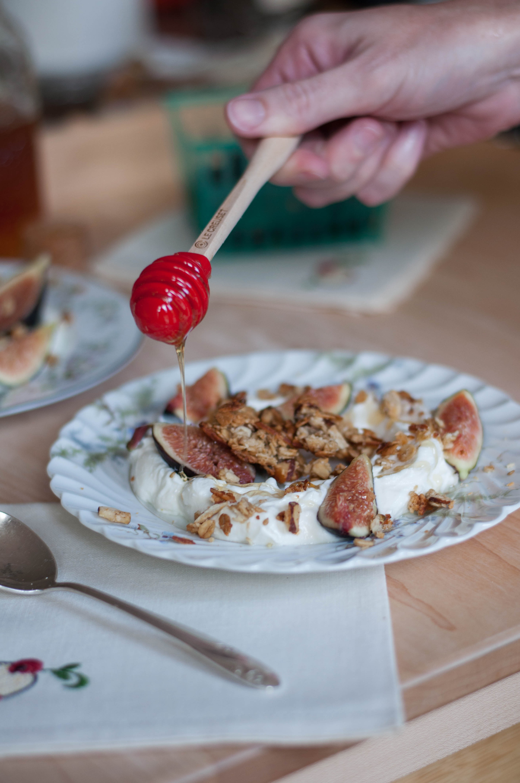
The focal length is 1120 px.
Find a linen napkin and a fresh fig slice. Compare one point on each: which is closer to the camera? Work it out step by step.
Linen napkin: at (318, 262), depth ≈ 64.1 cm
Fresh fig slice: at (199, 453), depth ≈ 40.3 cm
Comparison: 40.3 < 64.1
Closer: fresh fig slice
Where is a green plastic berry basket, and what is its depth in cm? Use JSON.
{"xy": [272, 200], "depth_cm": 62.7}
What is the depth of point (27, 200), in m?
0.68
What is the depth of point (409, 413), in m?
0.43
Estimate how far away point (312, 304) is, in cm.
59.1
